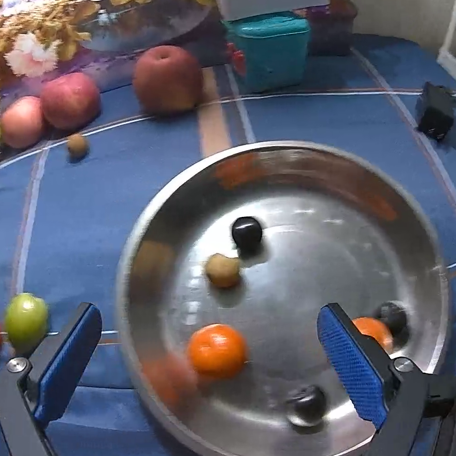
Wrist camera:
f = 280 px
If the black adapter swapped spots with whatever lies at the centre of the frame, would the black adapter head left or right?
left
If a crop mistakenly cut the part of the steel plate @ 412,229 out of the photo, which half was removed, right or left?
right
Which side of the black adapter is the inner side, facing the small brown fruit @ 223,271, in the image, right or left?
left
